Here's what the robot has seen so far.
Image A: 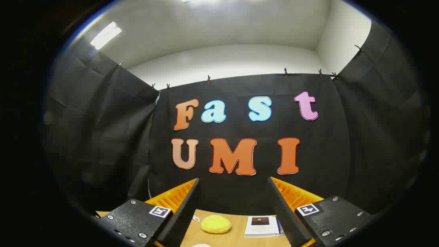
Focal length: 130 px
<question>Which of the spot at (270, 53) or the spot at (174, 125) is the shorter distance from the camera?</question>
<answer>Going with the spot at (174, 125).</answer>
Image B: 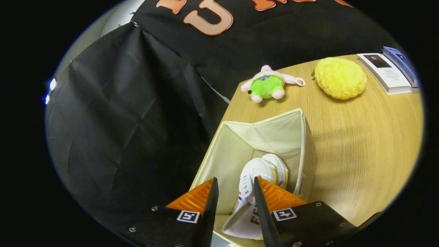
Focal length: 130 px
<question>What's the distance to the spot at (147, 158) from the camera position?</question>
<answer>It's about 0.71 m away.</answer>
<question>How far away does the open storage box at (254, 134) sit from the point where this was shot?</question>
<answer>Depth: 0.28 m.</answer>
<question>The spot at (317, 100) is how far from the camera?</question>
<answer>It's 0.34 m away.</answer>
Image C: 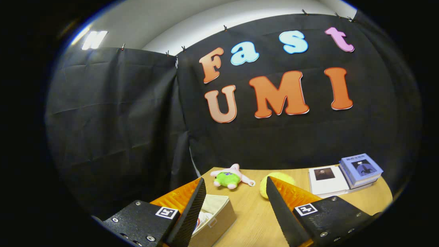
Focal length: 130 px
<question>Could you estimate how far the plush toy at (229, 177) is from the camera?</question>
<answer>0.63 m from the camera.</answer>
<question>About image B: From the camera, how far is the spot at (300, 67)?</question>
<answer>The spot at (300, 67) sits about 0.50 m away.</answer>
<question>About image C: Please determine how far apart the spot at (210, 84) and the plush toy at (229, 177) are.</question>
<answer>They're about 0.90 m apart.</answer>
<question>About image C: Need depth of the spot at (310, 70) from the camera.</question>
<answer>Approximately 0.62 m.</answer>
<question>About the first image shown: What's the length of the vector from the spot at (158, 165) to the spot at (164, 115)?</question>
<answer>Roughly 0.65 m.</answer>
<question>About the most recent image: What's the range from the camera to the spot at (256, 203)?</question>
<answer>It's about 0.45 m away.</answer>
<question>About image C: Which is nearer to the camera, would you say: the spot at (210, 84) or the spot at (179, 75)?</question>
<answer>That would be the spot at (210, 84).</answer>
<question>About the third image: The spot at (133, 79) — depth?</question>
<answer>The camera is 0.95 m from the spot at (133, 79).</answer>
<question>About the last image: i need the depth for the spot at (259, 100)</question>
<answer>0.87 m.</answer>
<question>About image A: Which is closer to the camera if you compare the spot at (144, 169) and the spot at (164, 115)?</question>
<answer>The nearer one is the spot at (144, 169).</answer>
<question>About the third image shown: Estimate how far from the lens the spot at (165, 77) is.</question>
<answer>Estimated at 1.26 m.</answer>
